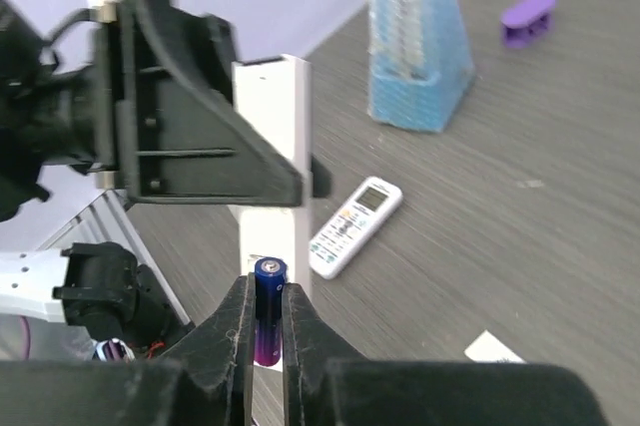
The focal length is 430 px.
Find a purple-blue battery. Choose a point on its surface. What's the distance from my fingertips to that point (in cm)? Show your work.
Where the fingertips would meet: at (269, 289), depth ≈ 14.9 cm
Purple-blue battery: at (271, 268), depth ≈ 13.5 cm
Forward = object depth - fingertip depth = 13.5 - 14.9 = -1.4 cm
Right of the fingertips ≈ 0.1 cm
Down from the fingertips ≈ -0.8 cm
Straight-line distance = √(forward² + right² + down²) = √((-1.4)² + 0.1² + (-0.8)²) = 1.6 cm
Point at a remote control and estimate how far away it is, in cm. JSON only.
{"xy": [373, 202], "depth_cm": 48.6}
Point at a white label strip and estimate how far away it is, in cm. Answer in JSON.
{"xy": [491, 349], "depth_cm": 37.6}
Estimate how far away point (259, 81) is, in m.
0.196
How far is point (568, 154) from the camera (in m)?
0.445
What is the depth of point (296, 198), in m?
0.187
